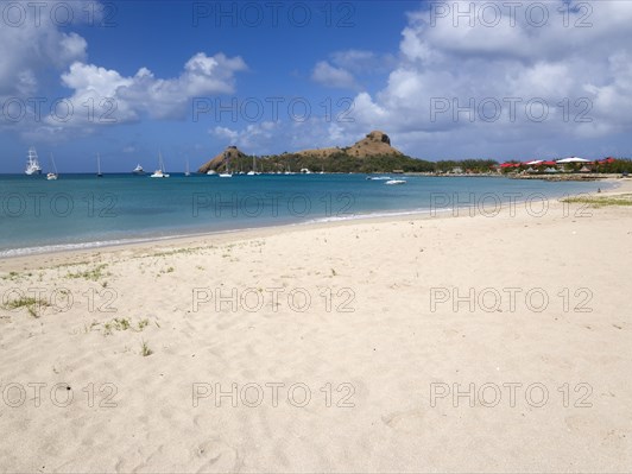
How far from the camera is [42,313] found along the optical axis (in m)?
7.26

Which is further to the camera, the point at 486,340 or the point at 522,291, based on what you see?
the point at 522,291

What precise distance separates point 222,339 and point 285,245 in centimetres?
847

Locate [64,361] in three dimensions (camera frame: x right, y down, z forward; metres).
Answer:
(-3.25, 1.62, 5.52)

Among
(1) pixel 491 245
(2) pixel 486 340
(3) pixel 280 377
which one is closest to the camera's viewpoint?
(3) pixel 280 377

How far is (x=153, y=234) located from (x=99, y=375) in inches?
781

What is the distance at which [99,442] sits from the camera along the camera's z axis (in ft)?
13.4

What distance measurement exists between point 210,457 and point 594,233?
14.4m

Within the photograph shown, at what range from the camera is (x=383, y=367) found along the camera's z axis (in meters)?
5.50

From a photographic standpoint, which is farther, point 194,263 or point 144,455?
point 194,263

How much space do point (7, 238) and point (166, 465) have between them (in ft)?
76.6

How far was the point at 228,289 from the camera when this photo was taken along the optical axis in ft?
29.4

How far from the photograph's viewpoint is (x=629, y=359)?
555cm

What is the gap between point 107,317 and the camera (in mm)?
7106

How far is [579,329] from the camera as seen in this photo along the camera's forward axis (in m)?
6.51

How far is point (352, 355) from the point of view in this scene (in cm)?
585

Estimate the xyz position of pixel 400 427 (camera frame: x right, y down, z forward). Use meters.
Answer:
(0.85, 1.91, 4.33)

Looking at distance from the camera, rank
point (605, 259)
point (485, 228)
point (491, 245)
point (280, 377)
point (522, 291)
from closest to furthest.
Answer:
point (280, 377)
point (522, 291)
point (605, 259)
point (491, 245)
point (485, 228)

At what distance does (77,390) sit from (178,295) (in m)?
3.66

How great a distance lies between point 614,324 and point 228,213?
3270cm

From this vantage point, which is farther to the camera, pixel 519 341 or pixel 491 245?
pixel 491 245

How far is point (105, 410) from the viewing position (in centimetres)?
458

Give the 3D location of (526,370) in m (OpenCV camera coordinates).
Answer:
(2.63, 1.66, 5.41)
